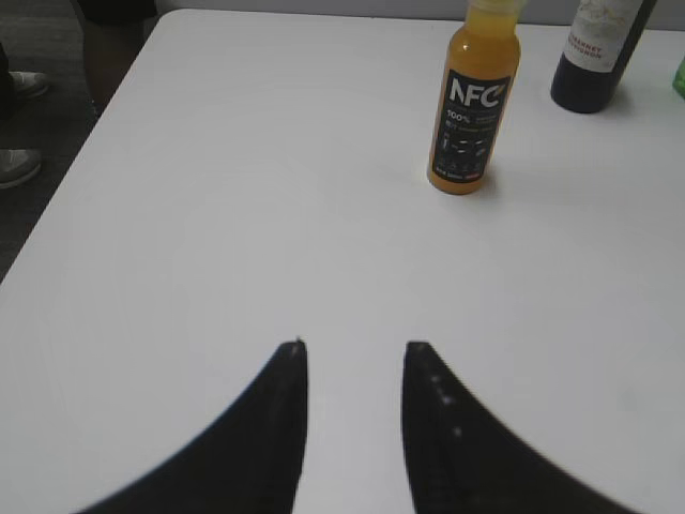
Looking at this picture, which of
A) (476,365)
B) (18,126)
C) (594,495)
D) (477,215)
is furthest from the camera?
(18,126)

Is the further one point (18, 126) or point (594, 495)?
point (18, 126)

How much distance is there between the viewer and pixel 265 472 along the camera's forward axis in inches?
2.85

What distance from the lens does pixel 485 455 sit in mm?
74

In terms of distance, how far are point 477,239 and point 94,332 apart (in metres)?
0.305

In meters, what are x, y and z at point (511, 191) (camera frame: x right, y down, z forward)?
(0.149, -0.046, 0.473)

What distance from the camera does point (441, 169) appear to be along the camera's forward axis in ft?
1.489

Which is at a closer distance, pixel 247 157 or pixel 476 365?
pixel 476 365

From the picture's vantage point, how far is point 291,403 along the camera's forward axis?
0.310ft

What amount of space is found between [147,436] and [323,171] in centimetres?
26.9

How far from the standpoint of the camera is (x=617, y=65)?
1.637 ft

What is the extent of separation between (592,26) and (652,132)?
0.406 ft

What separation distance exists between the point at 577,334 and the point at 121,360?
32.4 centimetres

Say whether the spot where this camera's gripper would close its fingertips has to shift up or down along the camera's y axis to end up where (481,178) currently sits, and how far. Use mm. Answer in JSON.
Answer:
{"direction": "up", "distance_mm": 89}

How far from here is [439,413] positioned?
0.087 meters

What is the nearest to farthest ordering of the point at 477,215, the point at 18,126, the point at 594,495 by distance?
the point at 594,495 < the point at 477,215 < the point at 18,126

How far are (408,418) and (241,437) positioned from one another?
42mm

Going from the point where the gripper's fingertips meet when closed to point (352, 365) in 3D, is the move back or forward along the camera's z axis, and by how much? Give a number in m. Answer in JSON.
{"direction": "forward", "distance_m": 0.246}

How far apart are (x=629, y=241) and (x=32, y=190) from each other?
4.970ft

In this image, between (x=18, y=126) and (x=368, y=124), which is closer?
(x=368, y=124)

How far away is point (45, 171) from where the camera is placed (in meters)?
1.514

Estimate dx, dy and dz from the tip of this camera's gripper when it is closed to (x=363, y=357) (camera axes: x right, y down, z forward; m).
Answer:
(0.010, 0.049, 0.250)

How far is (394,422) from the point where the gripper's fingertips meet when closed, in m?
0.238

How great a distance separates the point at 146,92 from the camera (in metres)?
0.585

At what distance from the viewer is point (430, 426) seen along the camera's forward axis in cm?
8.8

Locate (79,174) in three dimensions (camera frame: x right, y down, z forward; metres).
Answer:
(-0.251, -0.064, 0.499)

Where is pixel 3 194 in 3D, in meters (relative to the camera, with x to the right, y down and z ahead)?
(-0.940, -0.131, 1.457)
